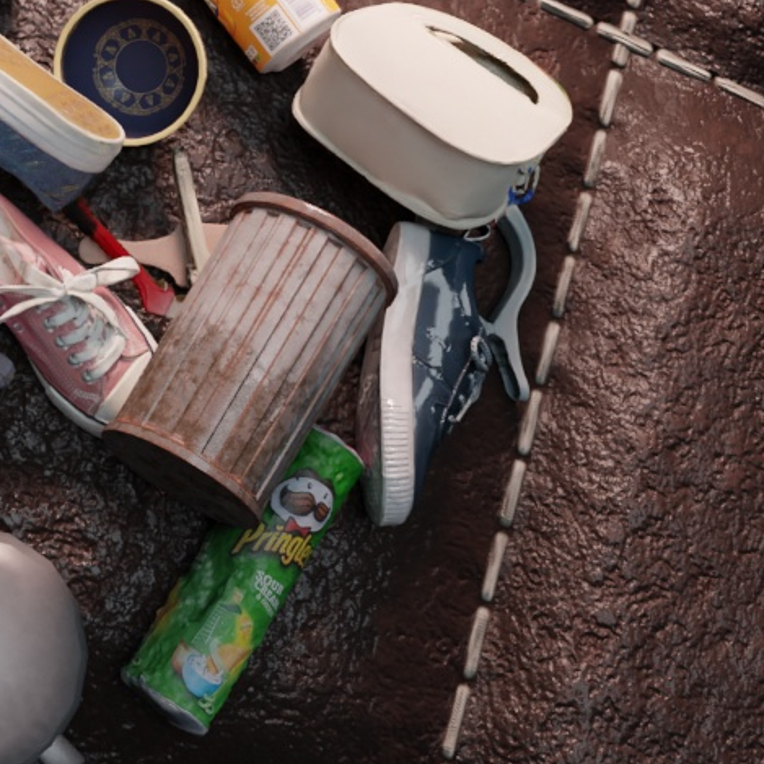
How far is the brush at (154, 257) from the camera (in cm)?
112.1
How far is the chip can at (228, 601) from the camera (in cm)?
104.5
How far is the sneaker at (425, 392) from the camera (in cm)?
110.1
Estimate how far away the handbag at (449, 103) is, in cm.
115.2
